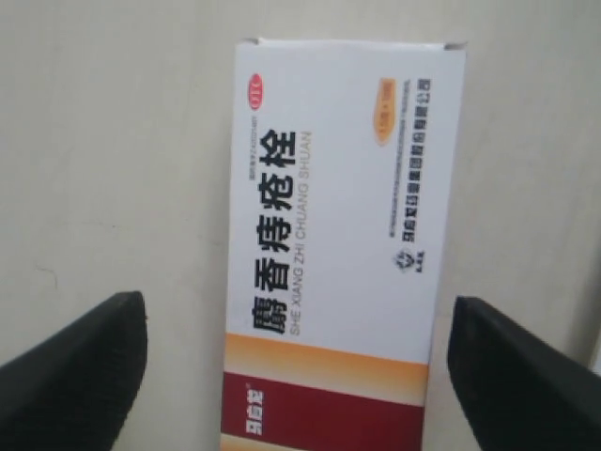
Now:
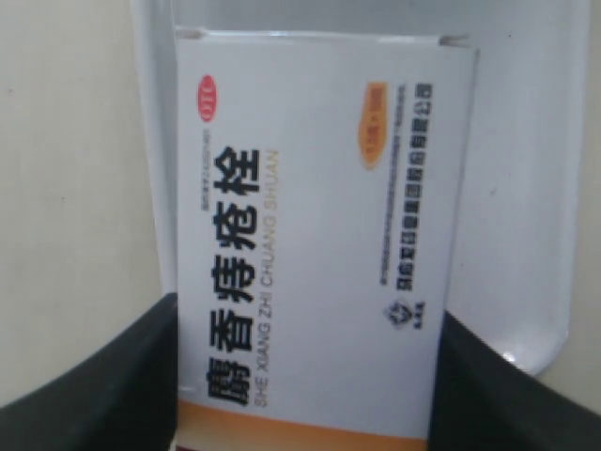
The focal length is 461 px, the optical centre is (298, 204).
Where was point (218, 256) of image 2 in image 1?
moved
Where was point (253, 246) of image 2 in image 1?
moved
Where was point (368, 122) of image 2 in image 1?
moved
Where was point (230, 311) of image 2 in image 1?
moved
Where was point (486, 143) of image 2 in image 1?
out of view
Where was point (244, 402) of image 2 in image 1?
moved
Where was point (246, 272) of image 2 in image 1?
moved
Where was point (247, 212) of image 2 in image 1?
moved
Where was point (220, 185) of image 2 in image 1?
moved
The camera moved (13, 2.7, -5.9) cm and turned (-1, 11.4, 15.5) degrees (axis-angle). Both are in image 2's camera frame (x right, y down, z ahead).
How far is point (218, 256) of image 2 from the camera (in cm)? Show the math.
Same point in image 1: it moved, so can't triangulate
Estimated depth ≈ 9.8 cm
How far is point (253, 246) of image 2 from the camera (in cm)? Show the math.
Same point in image 1: it moved, so can't triangulate
Estimated depth ≈ 9.6 cm
